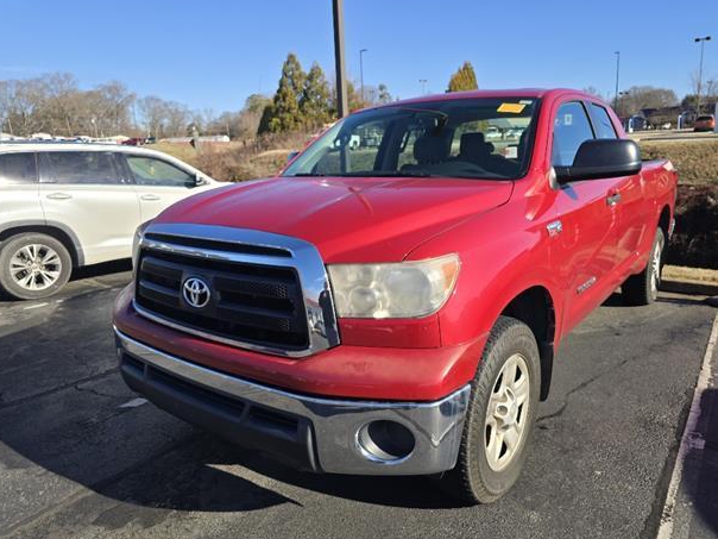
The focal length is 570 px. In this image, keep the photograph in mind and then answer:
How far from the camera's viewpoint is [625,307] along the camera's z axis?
5.45 metres

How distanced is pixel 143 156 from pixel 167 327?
585 cm

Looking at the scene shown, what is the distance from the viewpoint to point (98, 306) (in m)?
6.18

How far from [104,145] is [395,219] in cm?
629

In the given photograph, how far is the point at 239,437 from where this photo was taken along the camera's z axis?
7.31 feet

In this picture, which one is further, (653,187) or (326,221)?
(653,187)

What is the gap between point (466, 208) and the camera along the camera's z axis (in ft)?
7.99

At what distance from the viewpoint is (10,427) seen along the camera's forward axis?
11.5 ft

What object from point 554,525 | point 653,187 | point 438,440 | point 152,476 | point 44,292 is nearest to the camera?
point 438,440

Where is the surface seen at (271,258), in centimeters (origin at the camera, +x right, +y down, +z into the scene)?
(-33, -4, 213)

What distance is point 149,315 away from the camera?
105 inches

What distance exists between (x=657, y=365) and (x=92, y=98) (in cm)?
8908

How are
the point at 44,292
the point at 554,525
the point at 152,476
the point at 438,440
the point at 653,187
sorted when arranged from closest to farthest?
1. the point at 438,440
2. the point at 554,525
3. the point at 152,476
4. the point at 653,187
5. the point at 44,292

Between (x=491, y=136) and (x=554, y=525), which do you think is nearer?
(x=554, y=525)

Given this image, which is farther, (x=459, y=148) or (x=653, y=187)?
(x=653, y=187)

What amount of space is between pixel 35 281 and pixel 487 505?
20.0ft

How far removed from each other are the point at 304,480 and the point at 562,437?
1.43 m

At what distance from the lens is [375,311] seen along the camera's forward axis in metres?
2.06

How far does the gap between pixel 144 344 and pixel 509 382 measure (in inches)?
65.6

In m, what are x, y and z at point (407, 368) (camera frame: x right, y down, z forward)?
(0.17, 0.35, 2.00)

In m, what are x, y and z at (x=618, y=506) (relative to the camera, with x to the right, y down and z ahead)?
(1.16, 1.05, 2.52)

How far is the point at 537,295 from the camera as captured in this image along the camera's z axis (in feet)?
9.32

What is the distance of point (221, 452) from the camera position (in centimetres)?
314
